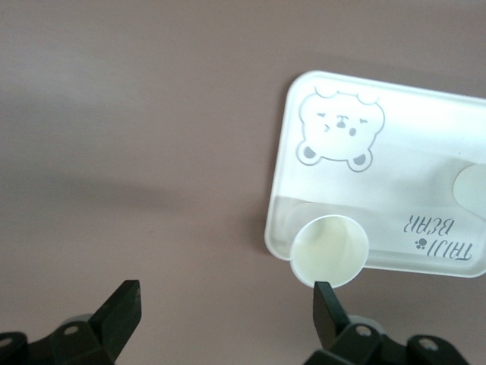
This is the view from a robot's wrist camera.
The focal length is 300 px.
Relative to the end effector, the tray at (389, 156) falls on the right.
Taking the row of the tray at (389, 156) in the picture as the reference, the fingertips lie below it.
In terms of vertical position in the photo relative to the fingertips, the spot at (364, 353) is further down.
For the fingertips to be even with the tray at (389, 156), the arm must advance 196 mm.
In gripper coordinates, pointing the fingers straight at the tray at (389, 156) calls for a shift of 183 mm right and 81 mm up.
